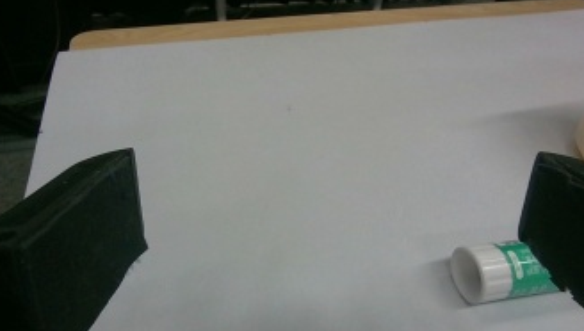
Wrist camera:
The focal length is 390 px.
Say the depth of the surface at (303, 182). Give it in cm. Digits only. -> 24.1
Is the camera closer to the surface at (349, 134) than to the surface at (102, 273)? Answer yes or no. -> No
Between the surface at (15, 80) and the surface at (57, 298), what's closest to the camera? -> surface at (57, 298)
